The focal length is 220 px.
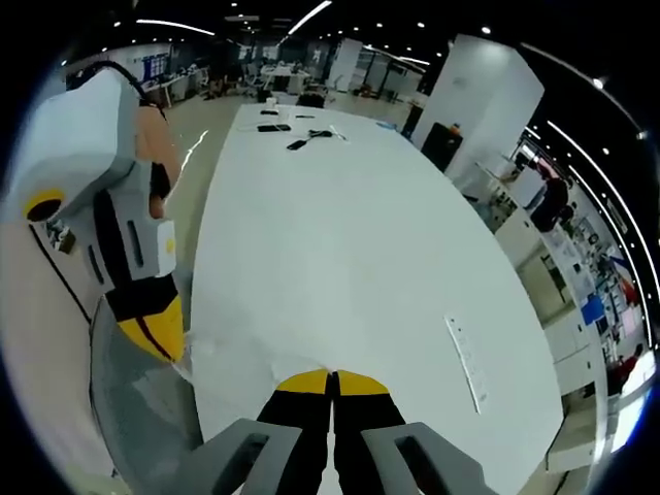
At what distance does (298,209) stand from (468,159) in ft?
8.265

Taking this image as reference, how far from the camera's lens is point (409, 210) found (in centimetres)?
73.3

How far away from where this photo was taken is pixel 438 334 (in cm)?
46.3

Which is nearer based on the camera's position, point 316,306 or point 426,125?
point 316,306

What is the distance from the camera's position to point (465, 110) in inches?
70.36

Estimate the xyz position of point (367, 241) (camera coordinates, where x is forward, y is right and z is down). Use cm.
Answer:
(57.9, 9.8, -6.4)

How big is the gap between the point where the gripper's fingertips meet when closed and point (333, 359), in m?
0.278

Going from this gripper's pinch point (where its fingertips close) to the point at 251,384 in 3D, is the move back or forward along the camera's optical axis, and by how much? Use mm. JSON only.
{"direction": "forward", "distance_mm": 187}

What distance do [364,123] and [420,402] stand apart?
164.1 cm

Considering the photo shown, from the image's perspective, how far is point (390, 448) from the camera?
1.74 inches

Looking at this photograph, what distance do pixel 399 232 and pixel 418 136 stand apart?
2.876 meters

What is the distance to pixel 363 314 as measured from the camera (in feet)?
1.478

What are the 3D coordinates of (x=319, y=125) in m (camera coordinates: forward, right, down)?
(1.063, -0.069, -0.805)

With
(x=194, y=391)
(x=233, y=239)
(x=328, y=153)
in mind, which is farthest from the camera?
(x=328, y=153)

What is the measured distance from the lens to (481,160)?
199.4cm

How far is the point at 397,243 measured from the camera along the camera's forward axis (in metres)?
0.608

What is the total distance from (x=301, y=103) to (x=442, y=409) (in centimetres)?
471.0

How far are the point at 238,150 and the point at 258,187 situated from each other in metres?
0.288

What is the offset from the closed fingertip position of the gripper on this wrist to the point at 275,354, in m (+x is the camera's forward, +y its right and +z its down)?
(0.231, -0.110, 0.104)

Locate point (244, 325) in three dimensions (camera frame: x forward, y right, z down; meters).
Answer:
(0.373, -0.160, 0.112)

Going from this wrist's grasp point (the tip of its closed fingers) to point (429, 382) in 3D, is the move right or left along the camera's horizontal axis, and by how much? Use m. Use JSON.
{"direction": "right", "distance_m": 0.201}

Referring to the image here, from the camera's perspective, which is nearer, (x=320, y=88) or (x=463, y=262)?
(x=463, y=262)

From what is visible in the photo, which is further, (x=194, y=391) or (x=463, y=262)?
(x=463, y=262)

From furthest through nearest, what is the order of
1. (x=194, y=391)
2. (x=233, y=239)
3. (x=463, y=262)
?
(x=463, y=262) → (x=233, y=239) → (x=194, y=391)

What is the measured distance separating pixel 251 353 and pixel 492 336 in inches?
25.48

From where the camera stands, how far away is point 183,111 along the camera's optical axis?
9.831 feet

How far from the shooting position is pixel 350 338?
16.18 inches
